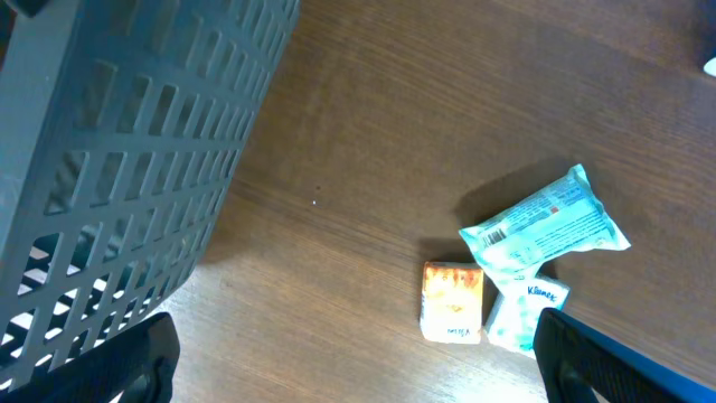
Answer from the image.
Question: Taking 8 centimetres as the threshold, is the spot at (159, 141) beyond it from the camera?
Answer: Yes.

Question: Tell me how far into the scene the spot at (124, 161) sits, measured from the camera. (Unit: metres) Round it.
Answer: 0.18 metres.

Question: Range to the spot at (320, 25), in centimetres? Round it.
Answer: 36 centimetres.

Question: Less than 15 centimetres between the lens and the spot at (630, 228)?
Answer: No.

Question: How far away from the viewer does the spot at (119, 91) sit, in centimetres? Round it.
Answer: 15 centimetres.

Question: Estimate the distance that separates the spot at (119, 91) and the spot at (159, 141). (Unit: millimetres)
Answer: 52 millimetres.

